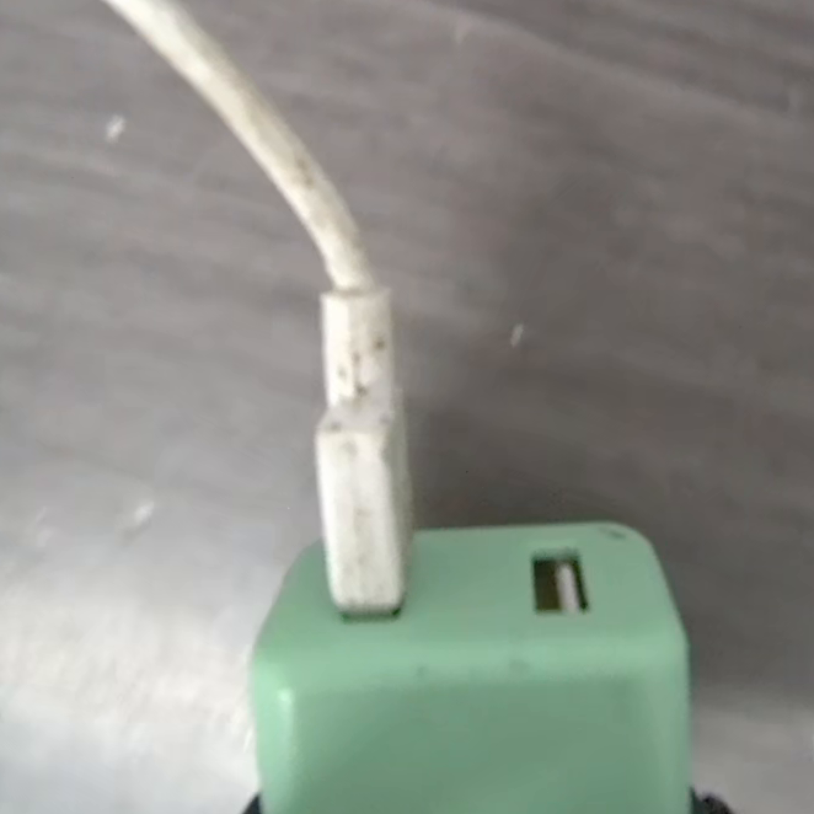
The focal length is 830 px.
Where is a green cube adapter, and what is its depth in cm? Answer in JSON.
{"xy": [477, 776], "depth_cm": 7.4}
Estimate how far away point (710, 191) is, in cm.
9.7
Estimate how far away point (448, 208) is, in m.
0.099
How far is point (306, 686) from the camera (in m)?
0.073
